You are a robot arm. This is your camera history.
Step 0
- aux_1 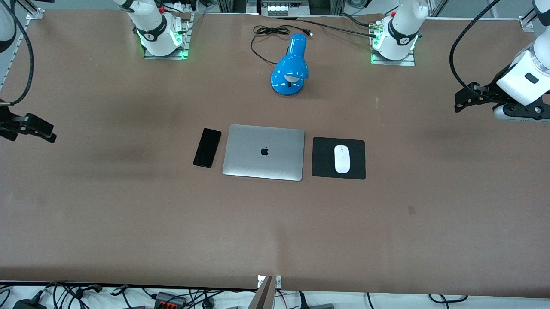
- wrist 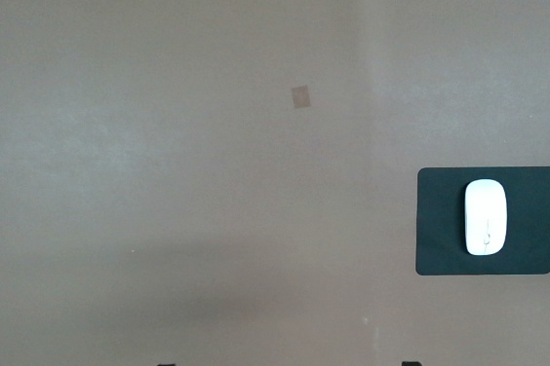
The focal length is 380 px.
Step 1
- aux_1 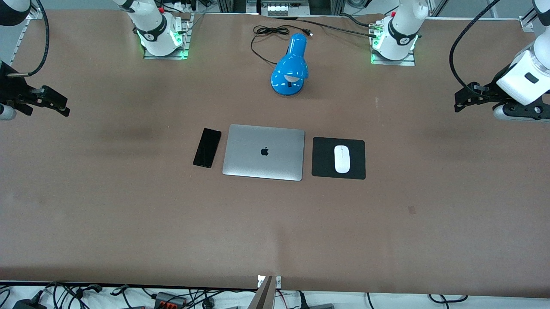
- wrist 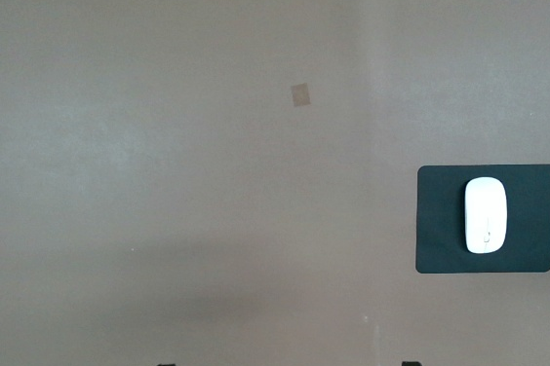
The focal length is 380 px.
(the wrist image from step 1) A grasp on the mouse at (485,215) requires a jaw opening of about 5.8 centimetres.
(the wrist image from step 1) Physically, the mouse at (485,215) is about 11.1 centimetres in length.
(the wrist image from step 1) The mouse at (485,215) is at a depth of 54.2 centimetres.
